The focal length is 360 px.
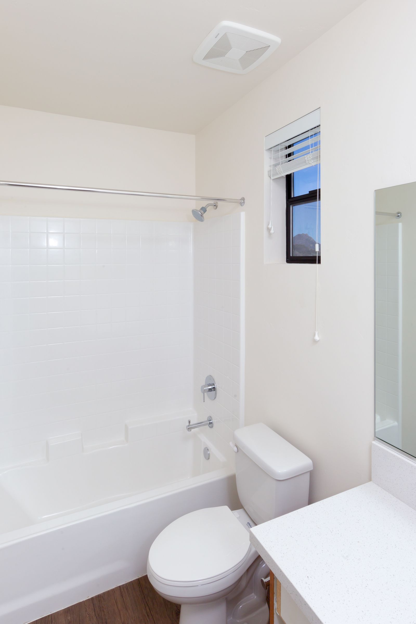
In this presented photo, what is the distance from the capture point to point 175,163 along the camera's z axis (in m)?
2.65

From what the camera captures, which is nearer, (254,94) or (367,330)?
(367,330)

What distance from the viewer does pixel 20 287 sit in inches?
88.0

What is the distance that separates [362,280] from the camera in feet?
4.28

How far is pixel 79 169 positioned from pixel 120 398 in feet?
5.19

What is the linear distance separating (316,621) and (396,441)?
63 centimetres

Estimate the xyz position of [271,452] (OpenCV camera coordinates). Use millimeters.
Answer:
(273, 608, 1564)

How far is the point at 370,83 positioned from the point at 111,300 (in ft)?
6.19

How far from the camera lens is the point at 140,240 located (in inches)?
100.0

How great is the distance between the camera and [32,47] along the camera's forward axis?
60.7 inches

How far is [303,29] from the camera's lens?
1.39 m

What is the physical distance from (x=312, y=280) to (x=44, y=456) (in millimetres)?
2013

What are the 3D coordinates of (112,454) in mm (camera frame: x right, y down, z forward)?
(-647, 971, 2453)

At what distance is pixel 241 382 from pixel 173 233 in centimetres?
121

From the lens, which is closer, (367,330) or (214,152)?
(367,330)

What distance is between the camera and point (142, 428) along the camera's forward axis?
2.54m

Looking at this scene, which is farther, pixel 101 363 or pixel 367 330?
pixel 101 363

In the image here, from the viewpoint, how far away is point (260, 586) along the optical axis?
5.45ft

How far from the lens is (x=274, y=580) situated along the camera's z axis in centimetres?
112

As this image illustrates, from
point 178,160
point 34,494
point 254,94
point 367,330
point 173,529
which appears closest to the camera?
point 367,330

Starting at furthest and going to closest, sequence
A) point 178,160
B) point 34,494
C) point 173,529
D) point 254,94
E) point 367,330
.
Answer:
point 178,160 → point 34,494 → point 254,94 → point 173,529 → point 367,330

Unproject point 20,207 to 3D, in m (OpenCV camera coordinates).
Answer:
(-1.16, -0.65, 2.23)

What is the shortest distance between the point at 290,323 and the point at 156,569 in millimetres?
1140
